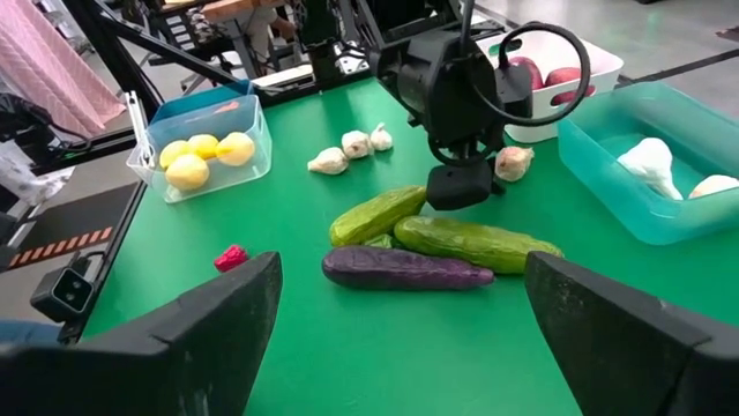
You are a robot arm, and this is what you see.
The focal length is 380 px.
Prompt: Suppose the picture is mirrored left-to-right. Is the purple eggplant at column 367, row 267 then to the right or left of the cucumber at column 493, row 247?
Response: Right.

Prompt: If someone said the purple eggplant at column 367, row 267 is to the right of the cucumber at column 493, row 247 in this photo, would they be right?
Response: No.

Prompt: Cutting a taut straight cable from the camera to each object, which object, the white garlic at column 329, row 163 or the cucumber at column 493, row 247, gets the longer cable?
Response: The white garlic.

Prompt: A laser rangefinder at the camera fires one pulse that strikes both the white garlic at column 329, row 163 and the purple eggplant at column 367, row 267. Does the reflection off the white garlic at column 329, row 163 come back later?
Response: Yes.

